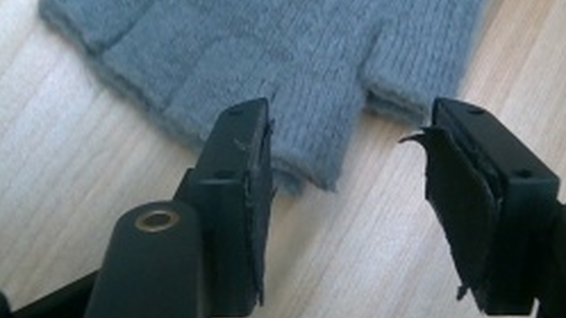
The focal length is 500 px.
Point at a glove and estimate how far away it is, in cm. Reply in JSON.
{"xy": [292, 3], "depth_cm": 15.9}
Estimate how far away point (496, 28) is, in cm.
17.9
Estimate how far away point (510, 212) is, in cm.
7.8
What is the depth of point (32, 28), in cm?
14.4
